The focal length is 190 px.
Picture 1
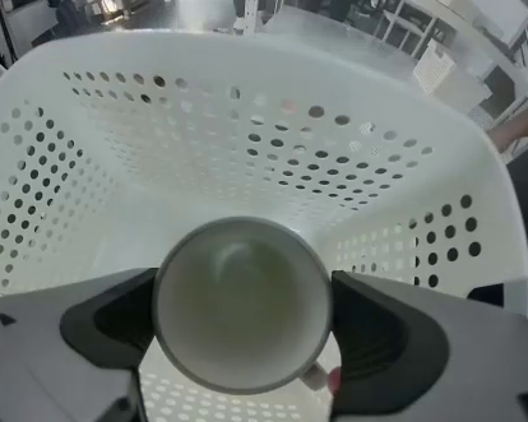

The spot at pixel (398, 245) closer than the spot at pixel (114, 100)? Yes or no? No.
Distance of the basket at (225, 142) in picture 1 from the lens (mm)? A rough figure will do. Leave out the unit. 140
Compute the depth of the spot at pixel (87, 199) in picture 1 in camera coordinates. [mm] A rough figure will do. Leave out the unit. 184
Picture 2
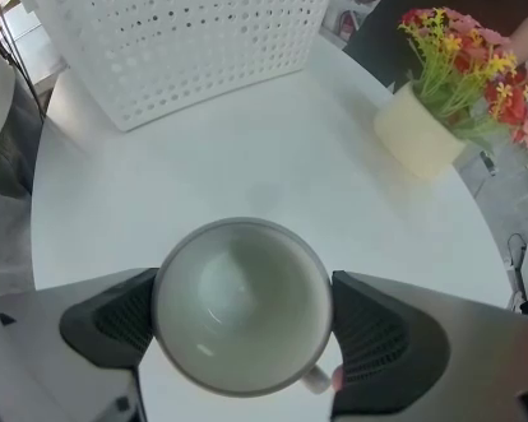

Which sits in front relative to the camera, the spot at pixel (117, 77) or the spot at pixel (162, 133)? spot at pixel (117, 77)
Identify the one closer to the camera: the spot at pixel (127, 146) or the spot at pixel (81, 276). spot at pixel (81, 276)
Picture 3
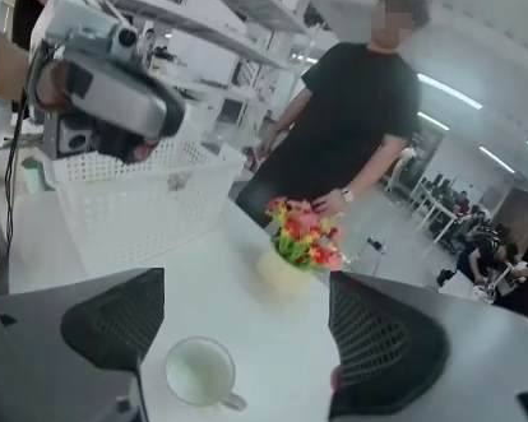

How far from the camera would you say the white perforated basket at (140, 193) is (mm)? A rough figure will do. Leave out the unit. 242
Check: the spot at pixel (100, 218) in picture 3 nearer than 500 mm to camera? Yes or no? Yes.
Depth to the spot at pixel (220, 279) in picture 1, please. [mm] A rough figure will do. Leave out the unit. 77
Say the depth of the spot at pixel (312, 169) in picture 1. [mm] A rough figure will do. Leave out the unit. 152
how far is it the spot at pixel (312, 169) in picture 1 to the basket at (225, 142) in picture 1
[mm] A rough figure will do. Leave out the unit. 73
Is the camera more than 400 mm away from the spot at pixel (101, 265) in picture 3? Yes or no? No.
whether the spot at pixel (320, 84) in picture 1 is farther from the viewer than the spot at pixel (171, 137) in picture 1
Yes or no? No.
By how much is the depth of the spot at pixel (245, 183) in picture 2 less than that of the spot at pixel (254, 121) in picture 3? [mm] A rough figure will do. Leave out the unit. 2125
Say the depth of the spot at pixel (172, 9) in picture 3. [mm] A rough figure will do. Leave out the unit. 639
